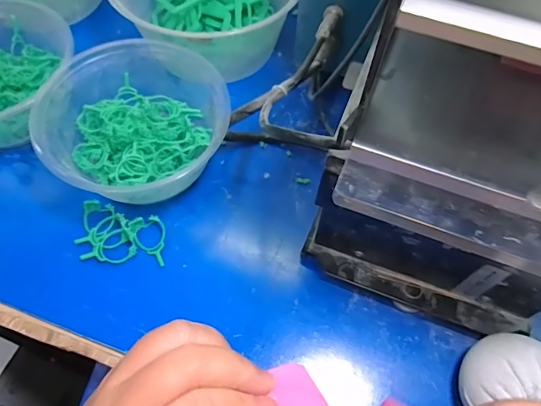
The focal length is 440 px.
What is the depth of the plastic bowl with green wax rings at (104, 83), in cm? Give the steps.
Edges: (29, 121), (228, 121)
Real size ≈ 15.1 cm
Apparent size = 228 - 29 = 199 px
Distance from the camera = focal length * real size / apparent size = 440 * 15.1 / 199 = 33.4 cm
